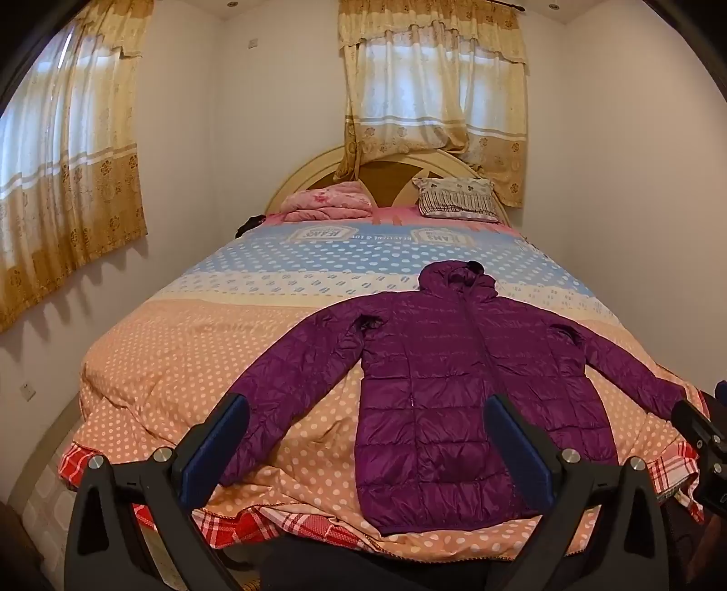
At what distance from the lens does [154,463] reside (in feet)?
0.199

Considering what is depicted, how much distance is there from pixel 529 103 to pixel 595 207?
940 mm

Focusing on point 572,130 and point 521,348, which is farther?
point 572,130

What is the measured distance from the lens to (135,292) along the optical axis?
51.79 inches

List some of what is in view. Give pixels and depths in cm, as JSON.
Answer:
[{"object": "purple hooded puffer jacket", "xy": [436, 378], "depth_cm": 42.9}, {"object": "pillow", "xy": [457, 198], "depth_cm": 170.7}, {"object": "polka-dot cover", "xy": [191, 359], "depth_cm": 48.0}, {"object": "folded pink blanket", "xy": [325, 202], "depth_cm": 159.3}]

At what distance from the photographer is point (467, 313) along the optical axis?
622mm

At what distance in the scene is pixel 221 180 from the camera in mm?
2041

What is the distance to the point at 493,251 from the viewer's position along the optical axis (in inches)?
43.75

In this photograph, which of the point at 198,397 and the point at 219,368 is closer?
the point at 198,397

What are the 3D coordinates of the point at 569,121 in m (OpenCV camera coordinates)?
(1.629, -1.539, 1.389)

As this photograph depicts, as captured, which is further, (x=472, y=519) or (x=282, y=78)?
(x=282, y=78)

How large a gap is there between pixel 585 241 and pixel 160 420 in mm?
2511

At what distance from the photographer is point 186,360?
47.7 cm

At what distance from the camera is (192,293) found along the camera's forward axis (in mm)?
749

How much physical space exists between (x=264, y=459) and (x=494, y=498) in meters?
0.320

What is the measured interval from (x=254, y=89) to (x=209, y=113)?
0.435 metres

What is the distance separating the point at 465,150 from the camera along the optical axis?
172.3cm

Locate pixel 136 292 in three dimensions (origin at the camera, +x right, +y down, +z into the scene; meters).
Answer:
(-1.460, -0.126, 1.325)
